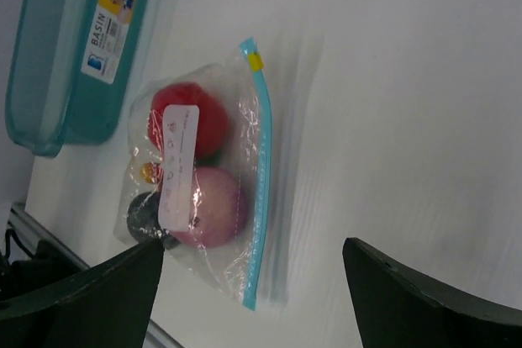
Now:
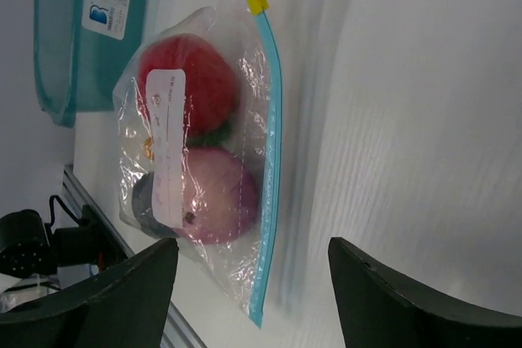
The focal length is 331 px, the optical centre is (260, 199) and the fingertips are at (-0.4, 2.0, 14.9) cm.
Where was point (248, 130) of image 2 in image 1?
[243, 155]
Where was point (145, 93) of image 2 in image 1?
[162, 122]
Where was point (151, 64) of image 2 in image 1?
[168, 101]
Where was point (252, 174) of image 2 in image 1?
[244, 190]
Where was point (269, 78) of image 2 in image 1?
[261, 116]
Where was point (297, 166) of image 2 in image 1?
[278, 190]
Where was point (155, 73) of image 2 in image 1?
[171, 107]
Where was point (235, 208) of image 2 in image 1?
[233, 213]
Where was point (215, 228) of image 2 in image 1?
[216, 229]
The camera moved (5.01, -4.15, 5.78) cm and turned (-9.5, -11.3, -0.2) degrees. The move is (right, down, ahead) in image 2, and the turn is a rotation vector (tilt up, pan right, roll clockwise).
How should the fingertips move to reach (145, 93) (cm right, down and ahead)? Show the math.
In image 1: (162, 122)
Lens distortion: small
Corrected for the turn = (162, 122) rotated by (9.5, 11.3, 0.2) degrees = (227, 65)
Disparity in x = 227 - 145 = 82 px
Pixels from centre = 227 - 260 = -33 px
Depth = (focal length * move right - pixels from centre * move ahead) / disparity = (331 * 5.01 - (-33) * 5.78) / 82 = (1658.31 - (-190.74)) / 82 = 1849.05 / 82 = 22.5 cm
Right of the camera = (x - centre x) * depth / focal length = (145 - 260) * 22.5 / 331 = -7.8 cm
Down from the camera = (y - centre y) * depth / focal length = (93 - 199) * 22.5 / 331 = -7.2 cm
From the fingertips = (right, down, depth) - fingertips = (-7.8, -7.2, 22.5) - (-0.4, 2.0, 14.9) = (-7.4, -9.2, 7.6) cm
Between the fingers? no
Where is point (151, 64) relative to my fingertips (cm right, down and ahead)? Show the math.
In image 1: (168, 101)
Lens distortion: small
Corrected for the turn = (168, 101) rotated by (9.5, 11.3, 0.2) degrees = (232, 42)
Disparity in x = 232 - 151 = 81 px
Pixels from centre = 232 - 260 = -28 px
Depth = (focal length * move right - pixels from centre * move ahead) / disparity = (331 * 5.01 - (-28) * 5.78) / 81 = (1658.31 - (-161.84)) / 81 = 1820.15 / 81 = 22.5 cm
Right of the camera: about -7.5 cm
Down from the camera: about -9.3 cm
From the fingertips = (right, down, depth) - fingertips = (-7.5, -9.3, 22.5) - (-0.4, 2.0, 14.9) = (-7.1, -11.3, 7.6) cm
Between the fingers? no
